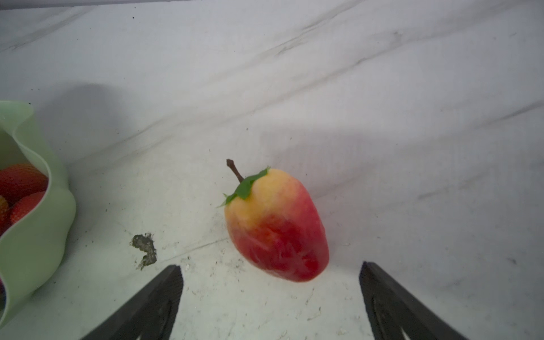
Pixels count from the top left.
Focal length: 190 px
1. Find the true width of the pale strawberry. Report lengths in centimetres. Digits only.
6
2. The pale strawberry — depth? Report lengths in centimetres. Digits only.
11
